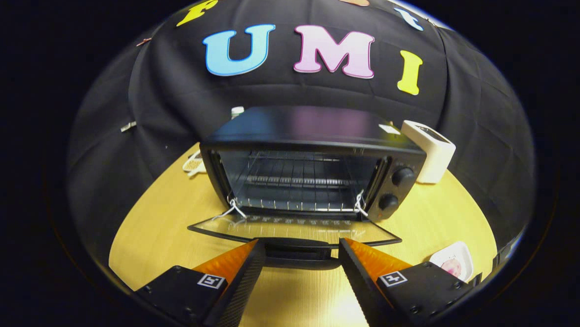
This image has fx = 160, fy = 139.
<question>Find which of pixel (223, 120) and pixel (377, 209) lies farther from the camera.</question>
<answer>pixel (223, 120)</answer>
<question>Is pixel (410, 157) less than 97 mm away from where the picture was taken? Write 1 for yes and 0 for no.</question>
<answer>0</answer>
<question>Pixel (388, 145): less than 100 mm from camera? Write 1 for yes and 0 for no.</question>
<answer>0</answer>
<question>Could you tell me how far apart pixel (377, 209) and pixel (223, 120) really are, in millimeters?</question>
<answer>roughly 756 mm</answer>
